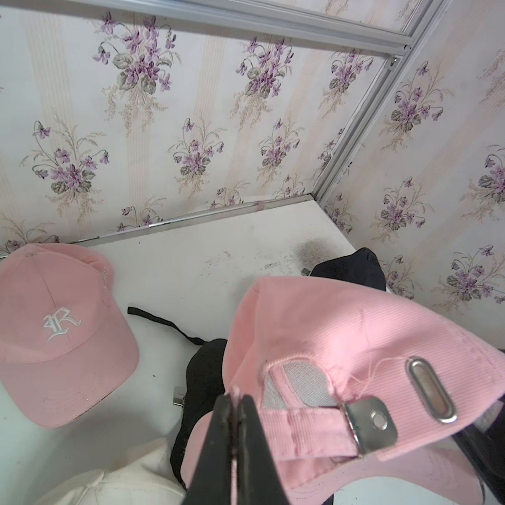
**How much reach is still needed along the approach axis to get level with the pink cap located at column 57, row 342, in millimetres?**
226

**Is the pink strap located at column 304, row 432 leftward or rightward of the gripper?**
right

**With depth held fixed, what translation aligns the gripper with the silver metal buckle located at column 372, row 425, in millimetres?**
right by 56, then down by 25

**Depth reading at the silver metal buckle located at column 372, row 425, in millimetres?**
117

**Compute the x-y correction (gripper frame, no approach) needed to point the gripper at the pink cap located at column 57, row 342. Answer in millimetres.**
left by 241, then down by 190

